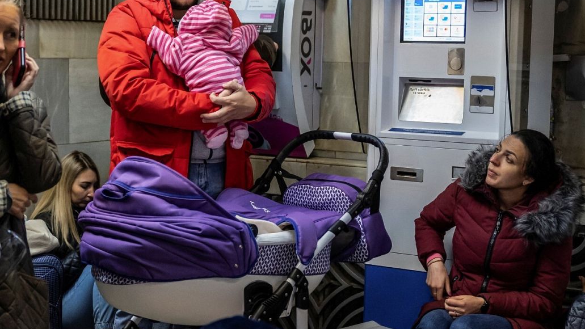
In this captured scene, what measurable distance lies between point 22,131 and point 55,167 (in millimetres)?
140

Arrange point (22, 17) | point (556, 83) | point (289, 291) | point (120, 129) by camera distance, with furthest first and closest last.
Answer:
point (556, 83)
point (120, 129)
point (289, 291)
point (22, 17)

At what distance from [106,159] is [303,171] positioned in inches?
48.2

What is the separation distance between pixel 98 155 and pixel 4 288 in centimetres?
298

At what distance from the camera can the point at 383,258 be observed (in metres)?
3.97

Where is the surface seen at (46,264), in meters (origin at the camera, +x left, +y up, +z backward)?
(1.04, -0.42, -3.89)

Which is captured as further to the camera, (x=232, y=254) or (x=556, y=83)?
(x=556, y=83)

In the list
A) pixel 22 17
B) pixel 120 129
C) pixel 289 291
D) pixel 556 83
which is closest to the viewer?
pixel 22 17

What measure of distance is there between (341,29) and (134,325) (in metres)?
2.18

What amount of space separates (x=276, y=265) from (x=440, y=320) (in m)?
0.74

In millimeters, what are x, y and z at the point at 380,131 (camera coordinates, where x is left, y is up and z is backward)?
(-367, 139, -3926)

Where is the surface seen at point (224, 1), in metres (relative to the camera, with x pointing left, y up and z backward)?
(0.27, 0.66, -3.77)

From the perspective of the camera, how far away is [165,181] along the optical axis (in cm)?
285

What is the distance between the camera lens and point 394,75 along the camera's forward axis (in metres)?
3.96

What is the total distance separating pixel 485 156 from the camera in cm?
354

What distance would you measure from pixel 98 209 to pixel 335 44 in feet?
7.07

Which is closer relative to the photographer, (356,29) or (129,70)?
(129,70)

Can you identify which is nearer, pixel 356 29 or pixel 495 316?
pixel 495 316

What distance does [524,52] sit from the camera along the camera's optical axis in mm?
3762

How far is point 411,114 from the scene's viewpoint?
3950 mm

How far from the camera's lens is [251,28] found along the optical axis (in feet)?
11.9

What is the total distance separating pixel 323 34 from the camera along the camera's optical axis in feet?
15.5

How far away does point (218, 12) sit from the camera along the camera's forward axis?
11.0 ft
